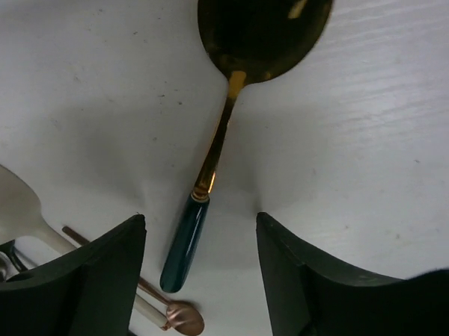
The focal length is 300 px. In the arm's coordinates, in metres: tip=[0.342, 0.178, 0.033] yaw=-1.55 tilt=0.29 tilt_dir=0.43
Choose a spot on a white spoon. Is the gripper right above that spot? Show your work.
White spoon: at (0, 201)
Where the gripper would land: (201, 215)
Error right in the picture ≈ -0.102 m
Error up in the picture ≈ 0.009 m
Picture right, in the arm's axes = (cos(yaw), sin(yaw)) = (cos(-1.55), sin(-1.55)) = (0.021, -1.000)
Picture up, in the arm's axes = (-sin(yaw), cos(yaw)) = (1.000, 0.021)
Move = error right · picture right + error up · picture up = -0.102 · (0.021, -1.000) + 0.009 · (1.000, 0.021) = (0.007, 0.102) m
Target = tip + move = (0.342, 0.178) + (0.007, 0.102) = (0.349, 0.280) m
Distance to move = √(0.007² + 0.102²) = 0.102 m
Lined up (within 0.02 m)? 0.102 ≥ 0.02, so no
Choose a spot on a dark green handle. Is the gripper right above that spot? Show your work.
Dark green handle: at (183, 250)
Where the gripper would land: (201, 215)
Error right in the picture ≈ -0.011 m
Error up in the picture ≈ -0.025 m
Picture right, in the arm's axes = (cos(yaw), sin(yaw)) = (cos(-1.55), sin(-1.55)) = (0.021, -1.000)
Picture up, in the arm's axes = (-sin(yaw), cos(yaw)) = (1.000, 0.021)
Move = error right · picture right + error up · picture up = -0.011 · (0.021, -1.000) + (-0.025) · (1.000, 0.021) = (-0.025, 0.010) m
Target = tip + move = (0.342, 0.178) + (-0.025, 0.010) = (0.317, 0.188) m
Distance to move = √((-0.025)² + 0.010²) = 0.027 m
Lined up (within 0.02 m)? 0.027 ≥ 0.02, so no
